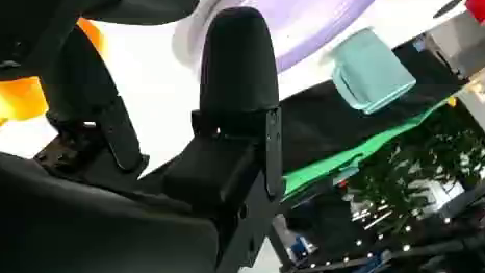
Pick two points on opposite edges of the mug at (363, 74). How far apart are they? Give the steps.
Physical size ~ 8.8 cm
Edge pixels: (339, 94), (392, 52)
Size in pixels = sqrt((392 - 339)**2 + (94 - 52)**2) = 68 px
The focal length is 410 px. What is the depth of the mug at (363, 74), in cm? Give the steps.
Depth = focal length * physical size / size in pixels = 410 * 8.8 / 68 = 53.1 cm
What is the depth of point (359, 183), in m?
4.162
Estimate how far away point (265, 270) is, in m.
1.620
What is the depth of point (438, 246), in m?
4.358
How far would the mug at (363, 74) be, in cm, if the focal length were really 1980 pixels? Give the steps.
Depth = focal length * physical size / size in pixels = 1980 * 8.8 / 68 = 256.2 cm
